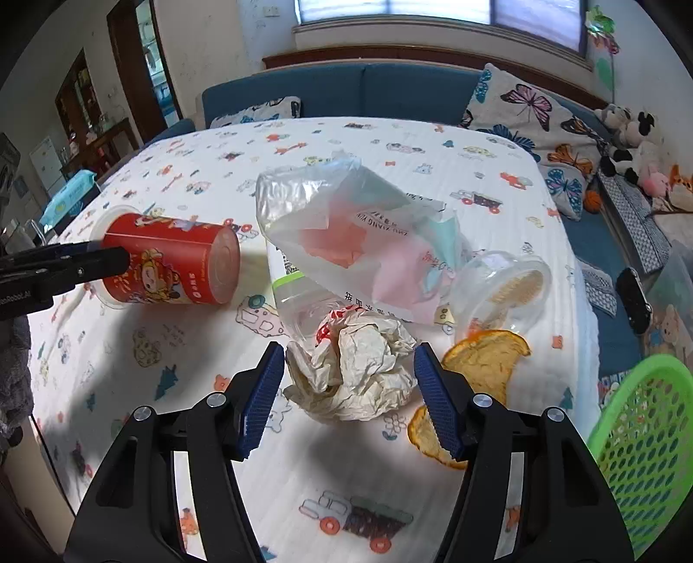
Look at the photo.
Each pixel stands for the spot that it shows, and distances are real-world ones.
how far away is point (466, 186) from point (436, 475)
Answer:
27.1 cm
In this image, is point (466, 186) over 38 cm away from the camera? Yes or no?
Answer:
no
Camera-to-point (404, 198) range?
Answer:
14.4 cm
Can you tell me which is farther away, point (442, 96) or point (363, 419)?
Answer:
point (442, 96)
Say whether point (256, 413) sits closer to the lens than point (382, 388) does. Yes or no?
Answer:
yes
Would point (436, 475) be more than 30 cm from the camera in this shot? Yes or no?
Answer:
no
